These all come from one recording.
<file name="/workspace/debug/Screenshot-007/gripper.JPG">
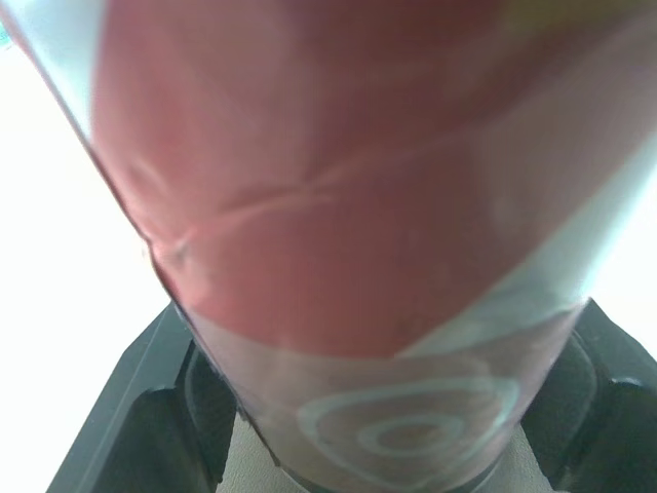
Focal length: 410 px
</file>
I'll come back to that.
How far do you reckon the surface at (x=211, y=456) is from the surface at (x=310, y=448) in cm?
1.8 centimetres.
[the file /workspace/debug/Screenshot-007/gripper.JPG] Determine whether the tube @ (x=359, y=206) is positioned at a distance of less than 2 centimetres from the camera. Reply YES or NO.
NO.
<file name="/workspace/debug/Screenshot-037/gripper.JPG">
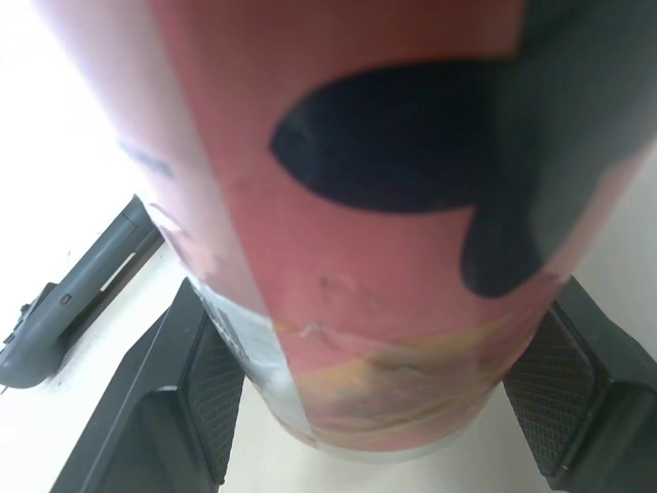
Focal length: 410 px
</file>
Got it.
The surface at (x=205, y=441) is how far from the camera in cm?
6.3 centimetres.
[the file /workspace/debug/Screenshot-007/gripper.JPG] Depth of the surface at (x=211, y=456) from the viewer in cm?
6.8 centimetres.
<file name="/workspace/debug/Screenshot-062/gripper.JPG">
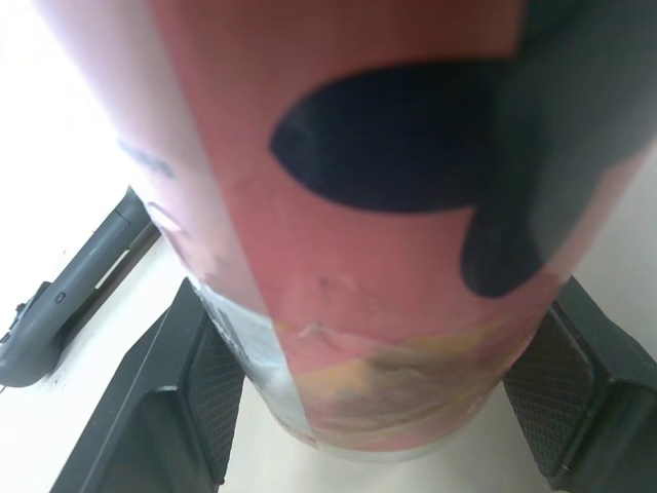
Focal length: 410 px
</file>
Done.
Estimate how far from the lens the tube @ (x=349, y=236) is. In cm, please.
4.8 centimetres.
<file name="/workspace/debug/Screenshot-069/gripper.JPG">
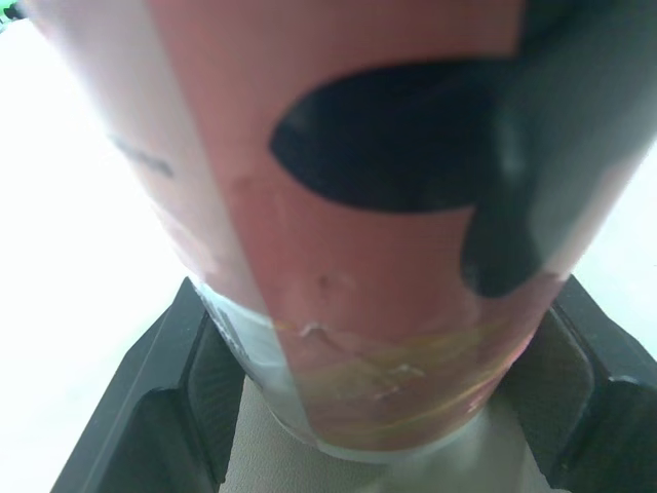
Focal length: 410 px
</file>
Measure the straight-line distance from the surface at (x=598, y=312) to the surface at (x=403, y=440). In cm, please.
3.9 centimetres.
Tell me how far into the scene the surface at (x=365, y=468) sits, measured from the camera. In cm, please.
7.8 centimetres.
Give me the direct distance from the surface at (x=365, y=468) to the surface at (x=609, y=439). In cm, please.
4.2 centimetres.
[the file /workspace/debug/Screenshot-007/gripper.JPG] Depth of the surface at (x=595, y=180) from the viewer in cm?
4.6 centimetres.
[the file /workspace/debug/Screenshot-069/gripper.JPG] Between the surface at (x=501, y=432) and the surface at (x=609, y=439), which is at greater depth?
The surface at (x=501, y=432).
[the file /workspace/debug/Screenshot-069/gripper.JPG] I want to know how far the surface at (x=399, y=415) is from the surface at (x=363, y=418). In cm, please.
0.6 centimetres.
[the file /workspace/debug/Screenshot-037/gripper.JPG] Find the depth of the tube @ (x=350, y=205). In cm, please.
4.5 centimetres.
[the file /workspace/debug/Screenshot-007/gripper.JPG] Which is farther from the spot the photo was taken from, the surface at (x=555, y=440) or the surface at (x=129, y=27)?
The surface at (x=555, y=440).
